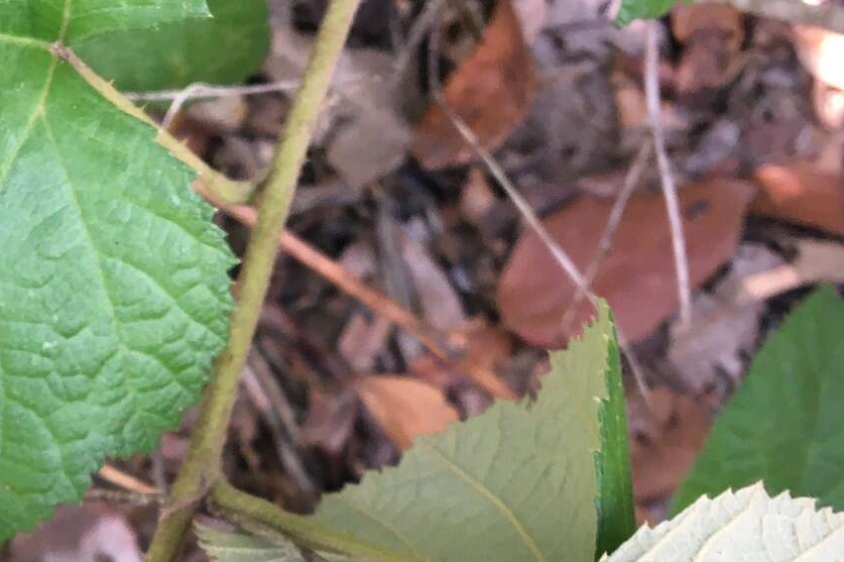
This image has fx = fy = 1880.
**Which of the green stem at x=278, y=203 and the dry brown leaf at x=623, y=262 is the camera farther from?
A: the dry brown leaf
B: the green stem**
A

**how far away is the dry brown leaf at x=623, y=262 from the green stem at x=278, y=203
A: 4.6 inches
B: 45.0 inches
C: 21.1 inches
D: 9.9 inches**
A

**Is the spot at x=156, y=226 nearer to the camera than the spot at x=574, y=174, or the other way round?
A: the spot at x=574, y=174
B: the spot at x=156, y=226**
B

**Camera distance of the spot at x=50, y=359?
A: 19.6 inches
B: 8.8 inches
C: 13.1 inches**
B

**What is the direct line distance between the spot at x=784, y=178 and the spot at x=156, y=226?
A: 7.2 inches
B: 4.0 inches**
A

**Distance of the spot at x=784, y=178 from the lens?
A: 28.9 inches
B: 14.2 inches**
B

